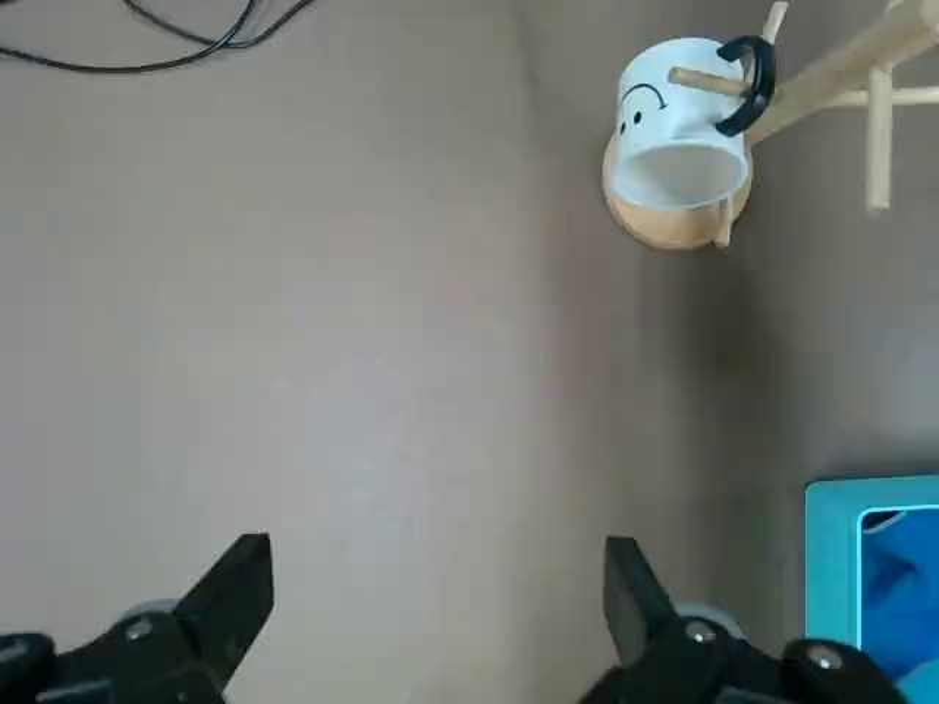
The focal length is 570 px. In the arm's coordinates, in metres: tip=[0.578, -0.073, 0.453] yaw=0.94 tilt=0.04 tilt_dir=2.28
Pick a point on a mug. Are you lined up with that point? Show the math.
Mug: at (682, 160)
Spot straight below the gripper: (467, 372)
Offset right in the image ≈ 0.152 m
Offset up in the image ≈ 0.167 m
Image right, in the arm's axes = (cos(yaw), sin(yaw)) = (cos(0.94), sin(0.94)) = (0.590, 0.808)
Image up, in the arm's axes = (-sin(yaw), cos(yaw)) = (-0.808, 0.590)
Move = offset right × image right + offset up × image up = 0.152 × (0.590, 0.808) + 0.167 × (-0.808, 0.590) = (-0.045, 0.221) m
Goal = tip + move = (0.578, -0.073) + (-0.045, 0.221) = (0.533, 0.148) m
Distance to move = √((-0.045)² + 0.221²) = 0.226 m
Lined up (within 0.02 m)? 0.226 ≥ 0.02, so no
